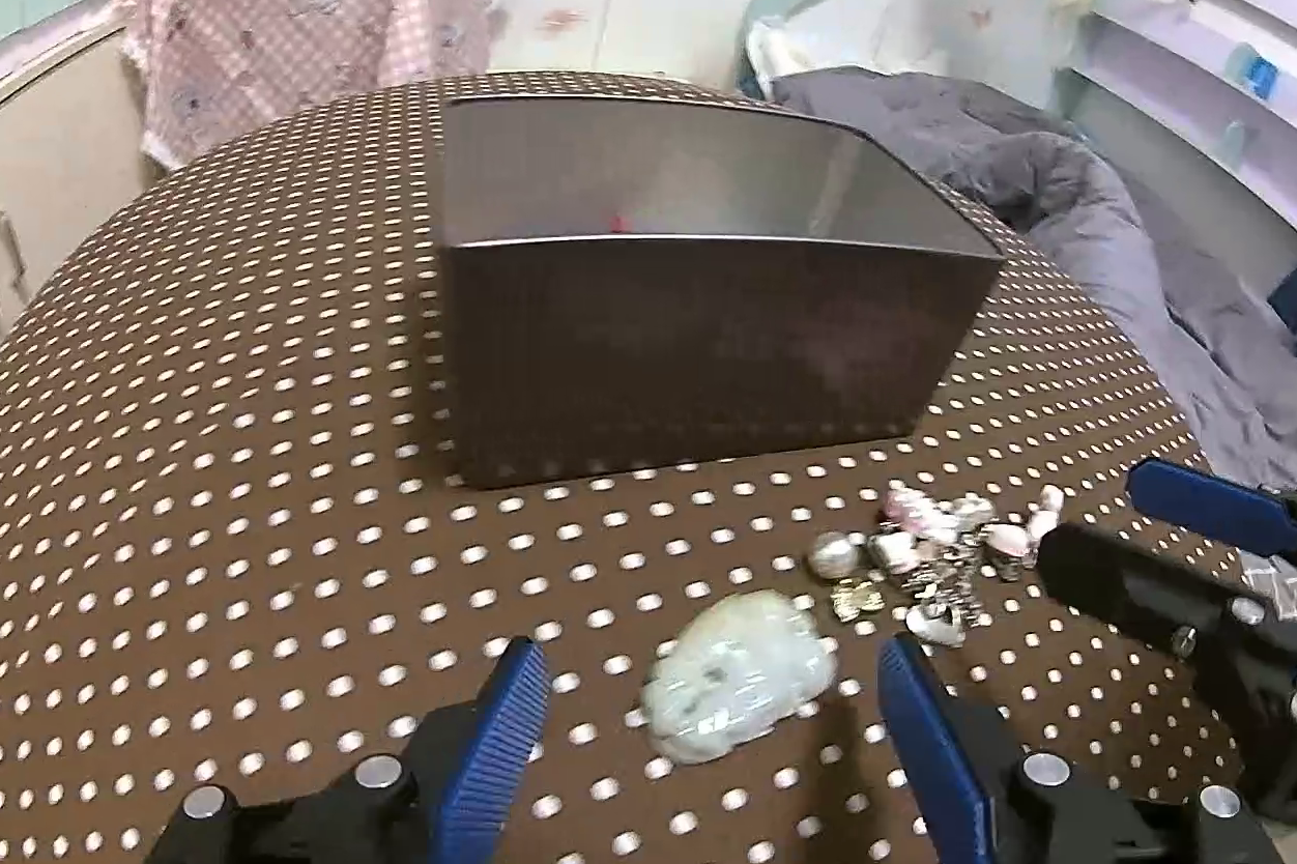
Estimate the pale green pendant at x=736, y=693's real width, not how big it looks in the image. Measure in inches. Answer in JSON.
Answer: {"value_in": 1.1}
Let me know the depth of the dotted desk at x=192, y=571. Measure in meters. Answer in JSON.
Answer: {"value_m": 0.114}
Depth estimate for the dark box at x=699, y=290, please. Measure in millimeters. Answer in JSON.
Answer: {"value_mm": 126}
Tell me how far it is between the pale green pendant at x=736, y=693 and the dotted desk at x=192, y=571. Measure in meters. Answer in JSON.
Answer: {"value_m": 0.130}
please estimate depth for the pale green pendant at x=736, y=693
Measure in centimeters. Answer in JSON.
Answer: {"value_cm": 12.3}
